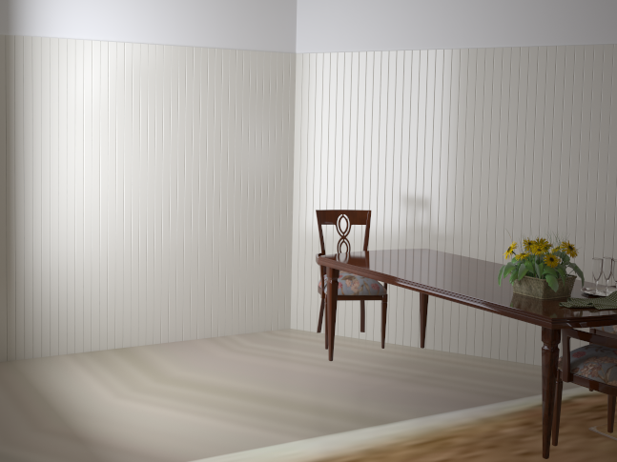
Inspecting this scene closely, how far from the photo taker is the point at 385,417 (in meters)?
4.29

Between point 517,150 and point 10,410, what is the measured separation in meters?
3.29

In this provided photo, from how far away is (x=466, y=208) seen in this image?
17.8 feet

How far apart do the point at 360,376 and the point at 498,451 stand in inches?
47.1

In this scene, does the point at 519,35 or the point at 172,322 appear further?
the point at 172,322

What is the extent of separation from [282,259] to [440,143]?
1379mm

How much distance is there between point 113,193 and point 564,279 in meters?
2.90

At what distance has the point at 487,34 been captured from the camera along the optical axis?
207 inches

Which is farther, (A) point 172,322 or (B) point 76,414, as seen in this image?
(A) point 172,322

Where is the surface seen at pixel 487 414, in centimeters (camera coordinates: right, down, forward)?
(90, 93, 440)

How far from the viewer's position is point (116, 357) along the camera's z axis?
17.0 feet

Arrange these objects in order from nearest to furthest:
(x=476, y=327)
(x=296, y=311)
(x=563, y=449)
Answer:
(x=563, y=449), (x=476, y=327), (x=296, y=311)

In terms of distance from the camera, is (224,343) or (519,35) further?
(224,343)

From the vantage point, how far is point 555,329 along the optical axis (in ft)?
10.4

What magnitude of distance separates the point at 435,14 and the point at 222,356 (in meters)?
2.56

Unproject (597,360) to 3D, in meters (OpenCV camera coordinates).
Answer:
(1.08, 0.49, 3.29)

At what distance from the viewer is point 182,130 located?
5.45 metres

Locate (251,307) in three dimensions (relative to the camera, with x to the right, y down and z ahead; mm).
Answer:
(-400, 529, 5881)

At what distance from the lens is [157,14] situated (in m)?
5.27

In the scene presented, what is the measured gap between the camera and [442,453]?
12.6ft

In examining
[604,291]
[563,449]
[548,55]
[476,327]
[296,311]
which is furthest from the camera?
[296,311]

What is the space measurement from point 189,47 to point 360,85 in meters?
1.17

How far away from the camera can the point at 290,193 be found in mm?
5942
